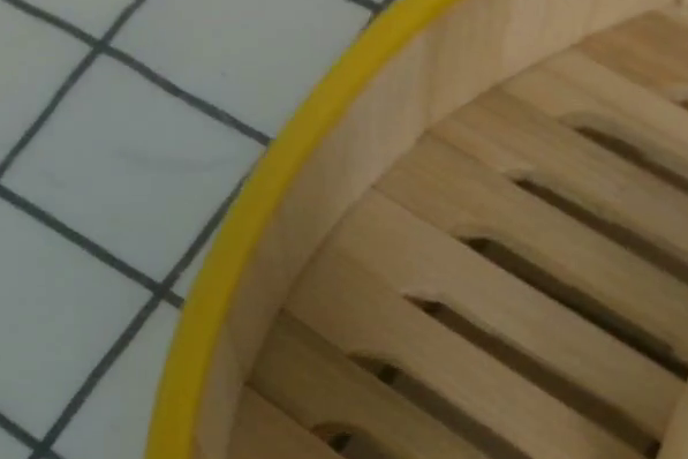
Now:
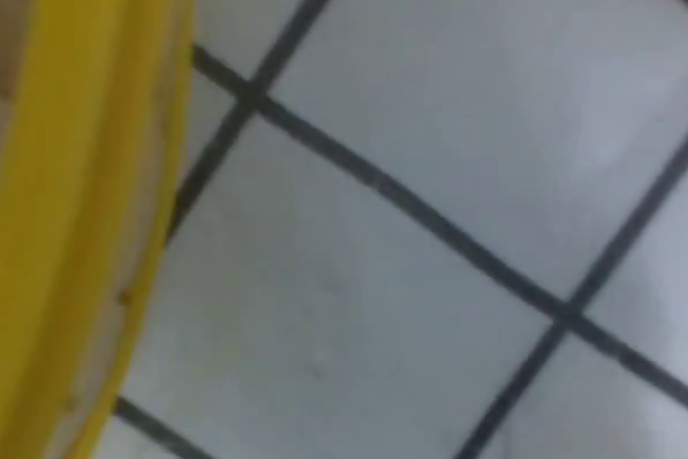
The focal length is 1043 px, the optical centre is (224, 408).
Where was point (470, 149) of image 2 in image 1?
out of view
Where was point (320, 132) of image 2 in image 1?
out of view
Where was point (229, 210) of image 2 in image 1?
out of view
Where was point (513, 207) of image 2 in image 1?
out of view
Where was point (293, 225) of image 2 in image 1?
out of view
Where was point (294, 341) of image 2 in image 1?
out of view
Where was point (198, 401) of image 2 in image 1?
out of view
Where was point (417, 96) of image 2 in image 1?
out of view
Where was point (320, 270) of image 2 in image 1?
out of view
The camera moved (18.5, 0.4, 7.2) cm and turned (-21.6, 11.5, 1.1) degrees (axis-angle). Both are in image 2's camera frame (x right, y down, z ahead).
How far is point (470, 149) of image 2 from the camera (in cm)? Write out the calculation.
In image 1: out of view, so can't triangulate
Depth ≈ 14.2 cm
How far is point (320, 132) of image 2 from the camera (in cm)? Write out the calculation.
In image 1: out of view, so can't triangulate
Depth ≈ 14.1 cm
